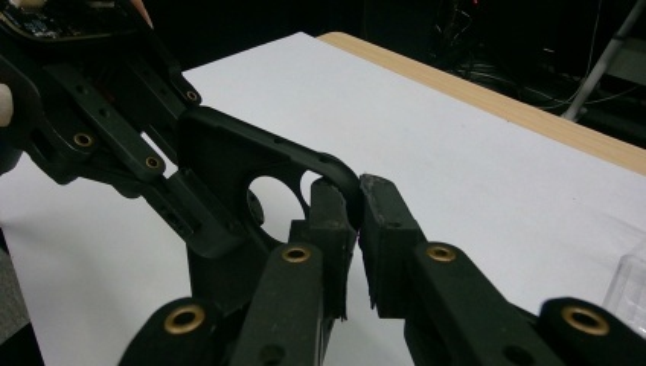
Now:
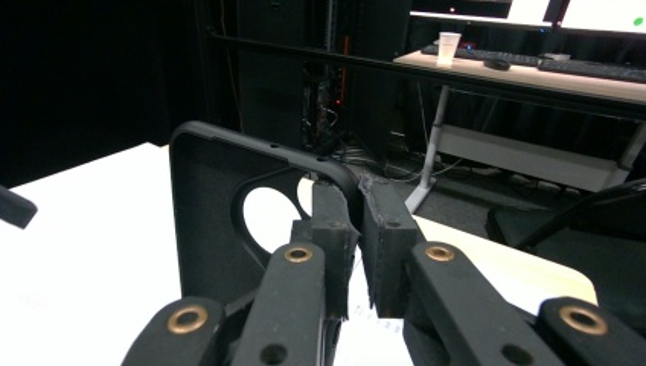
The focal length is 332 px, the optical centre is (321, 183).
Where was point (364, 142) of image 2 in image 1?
[499, 56]
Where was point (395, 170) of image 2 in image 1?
[533, 93]
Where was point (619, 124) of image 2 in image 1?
out of view
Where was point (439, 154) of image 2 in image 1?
[603, 79]
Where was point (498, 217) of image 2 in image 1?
out of view
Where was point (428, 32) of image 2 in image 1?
out of view
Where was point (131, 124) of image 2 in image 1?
[254, 16]
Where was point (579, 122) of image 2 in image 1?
out of view
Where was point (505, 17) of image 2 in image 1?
out of view
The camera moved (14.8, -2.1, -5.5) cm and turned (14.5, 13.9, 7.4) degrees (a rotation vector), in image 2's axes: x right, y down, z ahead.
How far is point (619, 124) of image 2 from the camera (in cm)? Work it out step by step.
Same point in image 1: out of view, so can't triangulate
Depth: about 154.1 cm
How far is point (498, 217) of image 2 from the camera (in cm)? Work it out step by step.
Same point in image 1: out of view, so can't triangulate
Depth: about 91.0 cm
